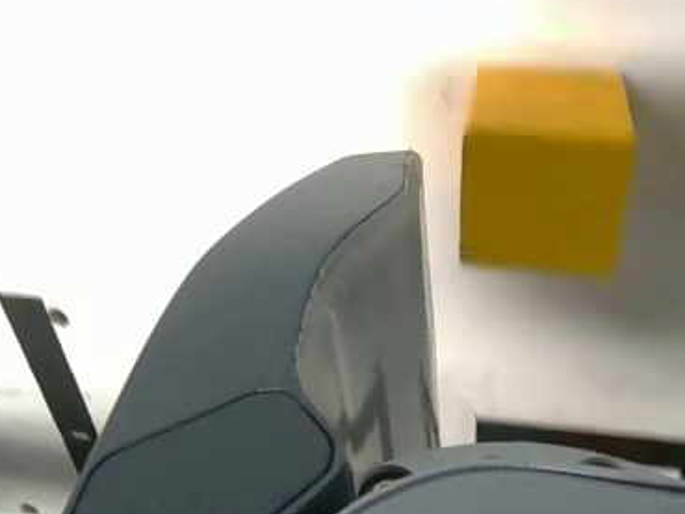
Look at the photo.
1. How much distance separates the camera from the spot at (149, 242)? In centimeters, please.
about 27 centimeters
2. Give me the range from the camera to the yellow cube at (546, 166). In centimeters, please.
about 17 centimeters
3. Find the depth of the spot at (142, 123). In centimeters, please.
about 24 centimeters
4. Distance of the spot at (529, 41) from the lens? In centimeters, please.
about 19 centimeters
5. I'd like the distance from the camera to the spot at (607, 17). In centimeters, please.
about 18 centimeters
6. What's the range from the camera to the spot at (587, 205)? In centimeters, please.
about 17 centimeters
